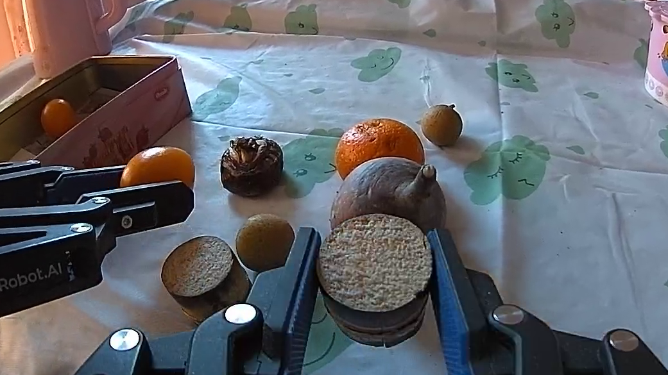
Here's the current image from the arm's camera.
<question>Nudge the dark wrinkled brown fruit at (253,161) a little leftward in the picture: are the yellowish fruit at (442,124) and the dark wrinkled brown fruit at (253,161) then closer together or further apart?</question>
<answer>further apart</answer>
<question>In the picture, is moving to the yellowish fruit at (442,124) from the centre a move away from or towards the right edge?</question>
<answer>towards</answer>
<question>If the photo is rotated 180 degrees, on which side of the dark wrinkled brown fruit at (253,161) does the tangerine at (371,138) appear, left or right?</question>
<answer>left</answer>
